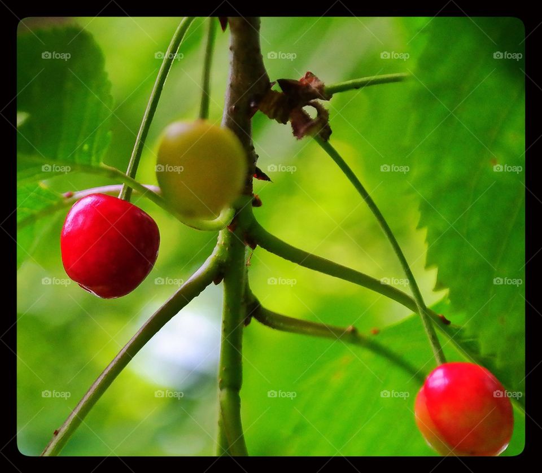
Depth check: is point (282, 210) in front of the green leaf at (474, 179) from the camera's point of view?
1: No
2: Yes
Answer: 1
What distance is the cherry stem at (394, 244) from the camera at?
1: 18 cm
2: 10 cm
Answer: 1
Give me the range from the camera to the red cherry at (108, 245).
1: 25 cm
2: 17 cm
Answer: 2
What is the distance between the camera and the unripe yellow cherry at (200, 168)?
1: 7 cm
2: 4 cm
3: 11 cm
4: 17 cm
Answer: 4
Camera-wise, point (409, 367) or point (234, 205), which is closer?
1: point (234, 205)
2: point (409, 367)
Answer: 1
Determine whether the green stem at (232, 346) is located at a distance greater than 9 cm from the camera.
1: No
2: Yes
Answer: 2
